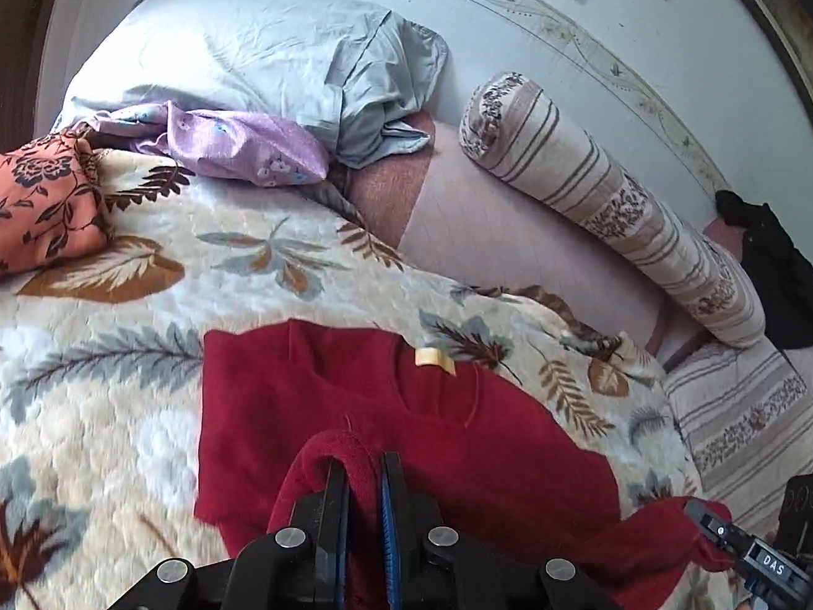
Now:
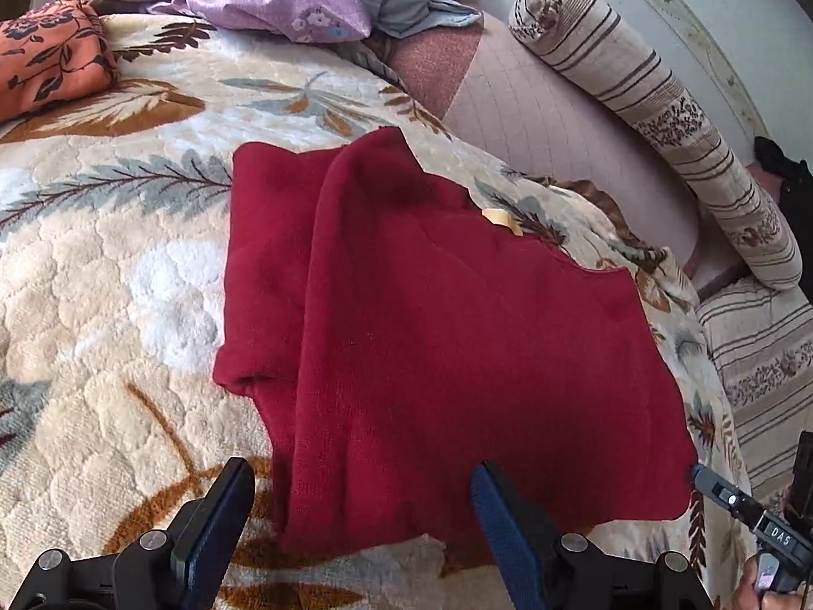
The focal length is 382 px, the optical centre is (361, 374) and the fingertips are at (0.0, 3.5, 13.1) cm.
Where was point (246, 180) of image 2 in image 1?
[212, 370]
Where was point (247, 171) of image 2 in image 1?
[212, 362]
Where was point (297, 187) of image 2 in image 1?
[247, 372]
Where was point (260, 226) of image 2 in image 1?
[221, 409]
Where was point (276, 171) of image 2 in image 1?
[232, 359]
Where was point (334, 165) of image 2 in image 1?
[276, 346]
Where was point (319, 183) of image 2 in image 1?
[264, 365]
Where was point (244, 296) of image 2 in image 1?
[212, 462]
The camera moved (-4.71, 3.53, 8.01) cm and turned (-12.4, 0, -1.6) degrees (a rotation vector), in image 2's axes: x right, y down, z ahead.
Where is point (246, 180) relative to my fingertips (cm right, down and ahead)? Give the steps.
Same point in image 1: (212, 370)
Lens distortion: too large to triangulate
Estimated depth ≈ 16.8 cm
Right of the camera ≈ -5.8 cm
Down from the camera ≈ -9.7 cm
From the fingertips = (right, down, depth) − fingertips = (-5.8, -9.7, 16.8) − (0.0, 3.5, 13.1) = (-5.8, -13.2, 3.7) cm
Between the fingers? no
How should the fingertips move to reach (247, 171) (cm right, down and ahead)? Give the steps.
Same point in image 1: (212, 362)
Lens distortion: too large to triangulate
Estimated depth ≈ 17.1 cm
Right of the camera ≈ -5.9 cm
Down from the camera ≈ -10.4 cm
From the fingertips = (right, down, depth) − fingertips = (-5.9, -10.4, 17.1) − (0.0, 3.5, 13.1) = (-5.9, -13.9, 4.0) cm
Between the fingers? no
